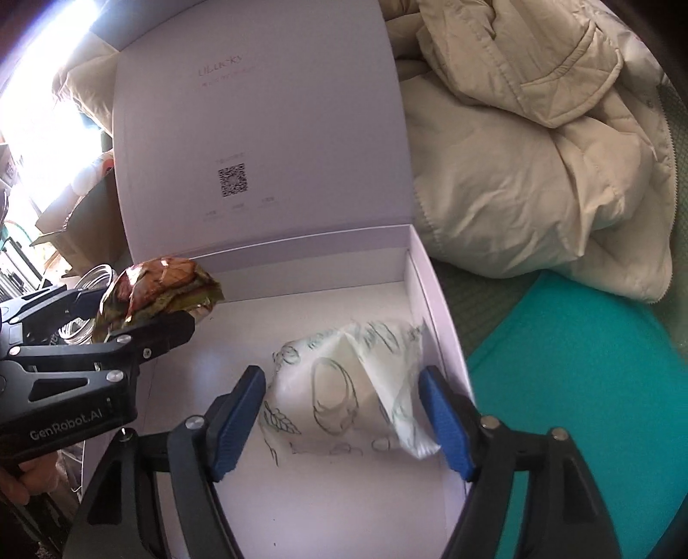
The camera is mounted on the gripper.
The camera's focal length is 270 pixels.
Input: Estimate, in the real 3D scene, the distance from the point at 191,253 to the point at 423,325. [cm] No need to be exact.
Output: 17 centimetres
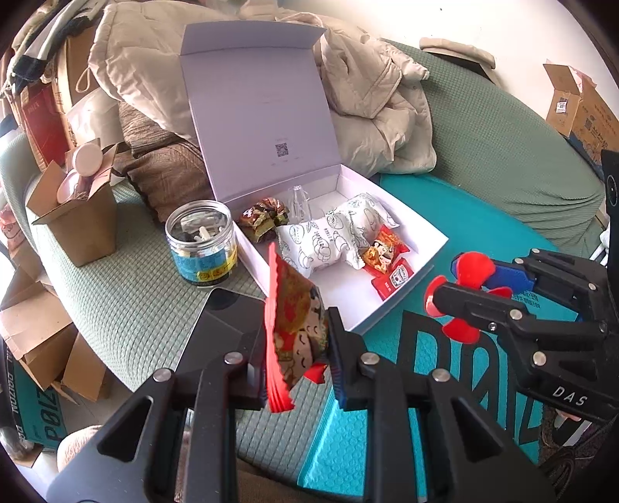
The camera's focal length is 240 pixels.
Input: Estimate, in the real 3D scene, the distance from the sage-green waffle-textured cover at 127,301 to the jar at 201,243. [cm] No need to be exact.
Output: 14 centimetres
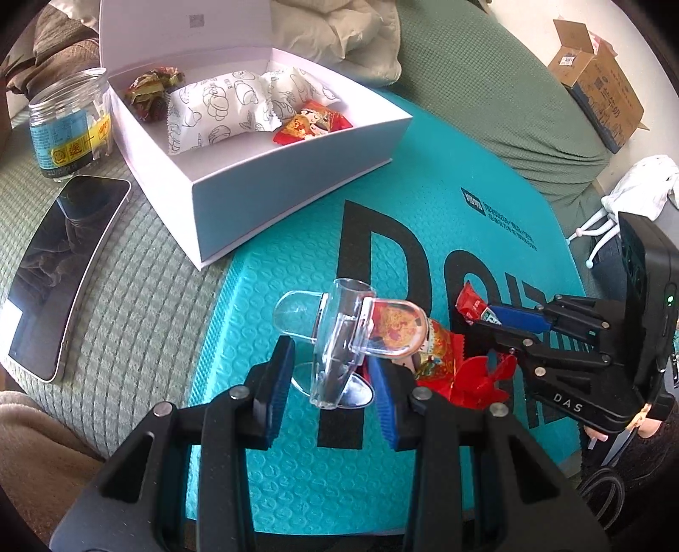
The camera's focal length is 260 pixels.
Input: Estimate, in the real 3D scene, the distance from the crumpled red wrapper at 480,382 to the open white box at 297,170. [cm] No need to be exact.
Output: 17 centimetres
